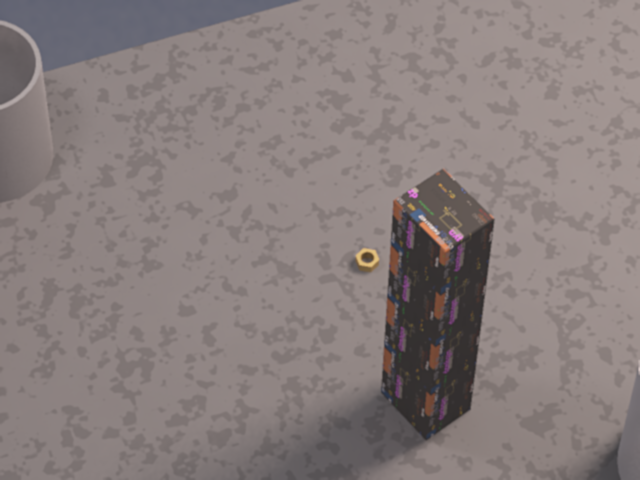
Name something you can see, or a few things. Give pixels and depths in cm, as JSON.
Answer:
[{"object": "box", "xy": [435, 302], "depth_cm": 127.5}]

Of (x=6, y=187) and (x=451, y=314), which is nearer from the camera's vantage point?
(x=451, y=314)

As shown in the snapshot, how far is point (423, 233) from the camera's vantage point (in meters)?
1.240

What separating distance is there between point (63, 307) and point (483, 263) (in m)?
0.303

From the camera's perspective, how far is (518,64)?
156.0cm

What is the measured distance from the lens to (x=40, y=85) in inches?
56.68

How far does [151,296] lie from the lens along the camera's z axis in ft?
4.758

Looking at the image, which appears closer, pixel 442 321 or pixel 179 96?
pixel 442 321

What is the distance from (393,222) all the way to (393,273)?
0.151 ft

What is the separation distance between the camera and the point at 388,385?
1.395 m

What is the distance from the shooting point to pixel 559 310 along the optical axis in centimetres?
144.8

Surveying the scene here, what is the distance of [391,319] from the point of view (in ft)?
4.389

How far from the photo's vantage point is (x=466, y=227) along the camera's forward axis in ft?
4.064

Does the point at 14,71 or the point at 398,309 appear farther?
the point at 14,71

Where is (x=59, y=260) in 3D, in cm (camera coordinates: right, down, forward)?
(-16.3, 1.3, 146.5)

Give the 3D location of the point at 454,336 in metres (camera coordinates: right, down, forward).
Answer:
(0.076, 0.054, 1.314)

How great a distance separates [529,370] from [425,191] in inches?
8.38

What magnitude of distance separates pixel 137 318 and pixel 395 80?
249 millimetres
